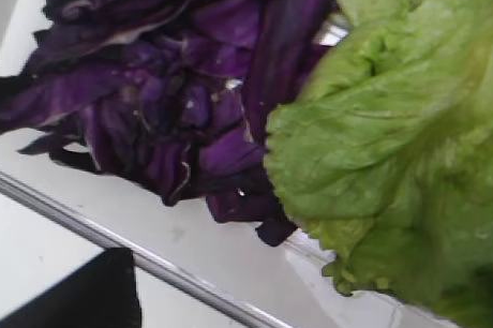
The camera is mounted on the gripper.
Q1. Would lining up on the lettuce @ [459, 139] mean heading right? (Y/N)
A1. Y

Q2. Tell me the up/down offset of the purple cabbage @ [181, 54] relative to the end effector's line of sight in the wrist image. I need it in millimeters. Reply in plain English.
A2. For the arm to point straight at the purple cabbage @ [181, 54], its up/down shift in the gripper's own frame is 39 mm up.

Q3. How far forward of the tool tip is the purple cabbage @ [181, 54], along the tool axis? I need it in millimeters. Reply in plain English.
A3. In the pointing direction, the distance still to close between the jaws and the purple cabbage @ [181, 54] is 73 mm.

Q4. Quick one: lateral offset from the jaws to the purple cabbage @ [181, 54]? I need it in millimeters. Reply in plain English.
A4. The left-right offset of the purple cabbage @ [181, 54] with respect to the end effector is 46 mm left.

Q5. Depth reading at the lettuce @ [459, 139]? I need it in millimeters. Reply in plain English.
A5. The lettuce @ [459, 139] sits 162 mm from the camera.

